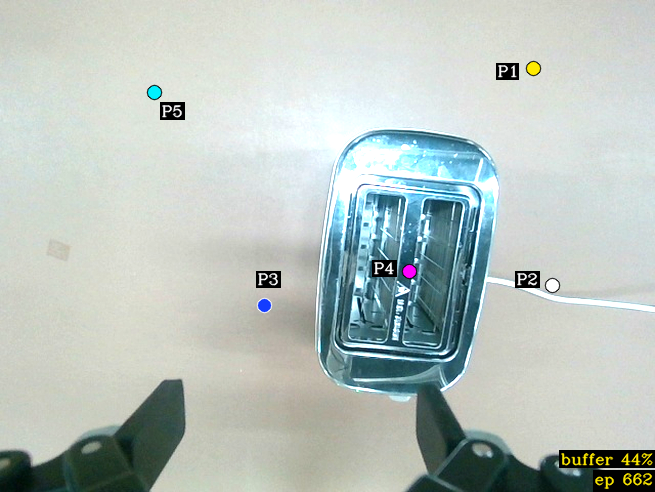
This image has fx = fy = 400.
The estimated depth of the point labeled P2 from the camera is 0.556 m.
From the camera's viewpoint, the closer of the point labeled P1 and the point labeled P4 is the point labeled P4.
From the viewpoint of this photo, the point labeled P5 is 0.517 m away.
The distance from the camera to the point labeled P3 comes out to 0.559 m.
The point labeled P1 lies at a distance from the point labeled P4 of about 0.354 m.
